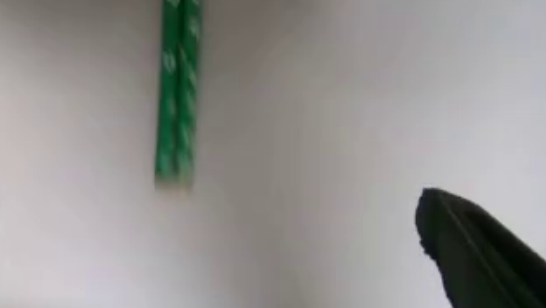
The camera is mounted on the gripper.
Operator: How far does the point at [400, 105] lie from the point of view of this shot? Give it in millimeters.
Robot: roughly 239 mm
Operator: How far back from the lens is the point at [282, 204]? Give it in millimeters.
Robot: roughly 238 mm
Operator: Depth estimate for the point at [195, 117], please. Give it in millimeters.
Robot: roughly 226 mm
